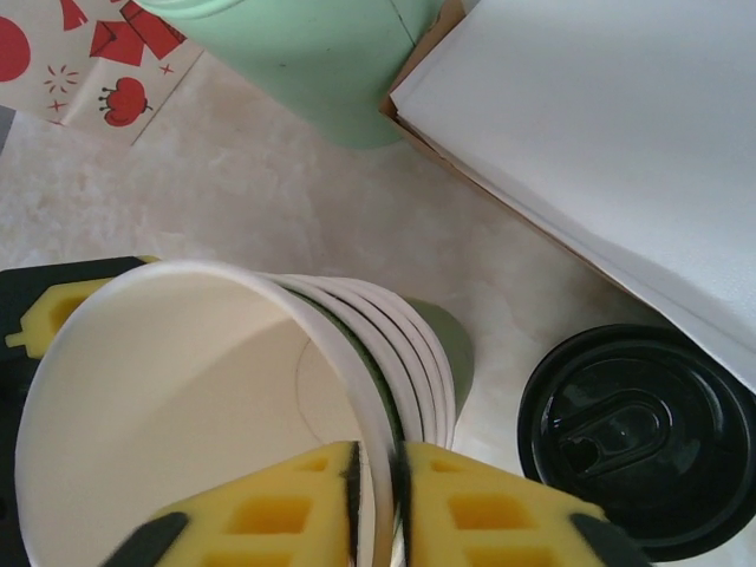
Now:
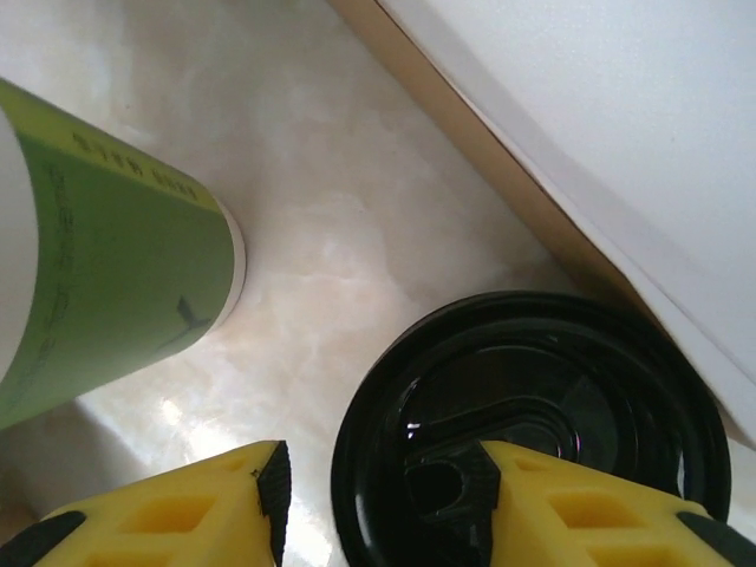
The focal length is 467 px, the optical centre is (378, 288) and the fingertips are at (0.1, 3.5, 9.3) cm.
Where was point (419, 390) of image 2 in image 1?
[556, 398]
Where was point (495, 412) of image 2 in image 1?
[608, 403]
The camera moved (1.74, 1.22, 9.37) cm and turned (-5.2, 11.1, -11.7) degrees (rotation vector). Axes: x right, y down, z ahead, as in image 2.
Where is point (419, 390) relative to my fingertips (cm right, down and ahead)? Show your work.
Match in image 1: (556, 398)
Lens distortion: small, but there's too little parallax to triangulate reliably
Depth by eye ≈ 11.7 cm
Right of the camera = (x - centre x) × depth / focal length = (419 - 378) × 11.7 / 467 = 1.0 cm
Down from the camera = (y - centre y) × depth / focal length = (390 - 288) × 11.7 / 467 = 2.6 cm
Offset = (right, down, depth) - fingertips = (1.0, 2.6, 11.7) - (0.1, 3.5, 9.3) = (0.9, -0.9, 2.4) cm
Is that point where the fingertips would close? no
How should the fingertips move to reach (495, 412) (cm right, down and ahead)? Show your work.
Match in image 1: (608, 403)
Lens distortion: small, but there's too little parallax to triangulate reliably
Depth by eye ≈ 12.0 cm
Right of the camera = (x - centre x) × depth / focal length = (495 - 378) × 12.0 / 467 = 3.0 cm
Down from the camera = (y - centre y) × depth / focal length = (412 - 288) × 12.0 / 467 = 3.2 cm
Offset = (right, down, depth) - fingertips = (3.0, 3.2, 12.0) - (0.1, 3.5, 9.3) = (2.9, -0.3, 2.7) cm
Is that point where the fingertips would close? no
